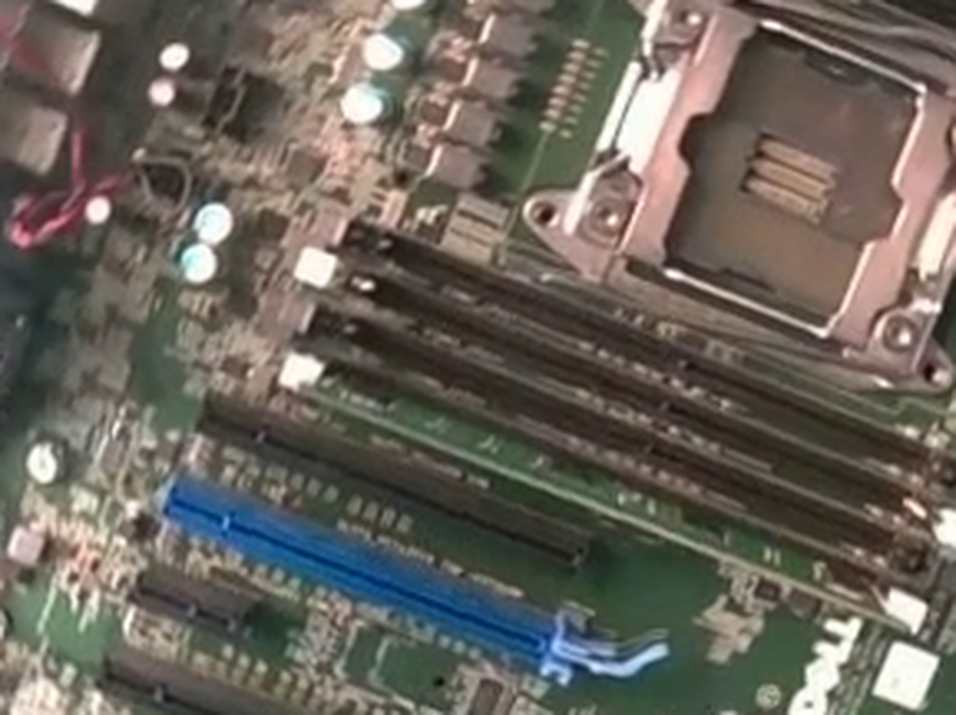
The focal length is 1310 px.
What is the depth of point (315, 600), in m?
0.296
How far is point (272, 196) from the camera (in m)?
0.292
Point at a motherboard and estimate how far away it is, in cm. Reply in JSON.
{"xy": [709, 190], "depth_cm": 29.3}
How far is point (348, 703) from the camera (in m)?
0.298
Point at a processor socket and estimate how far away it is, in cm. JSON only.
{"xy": [795, 173], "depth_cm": 29.5}
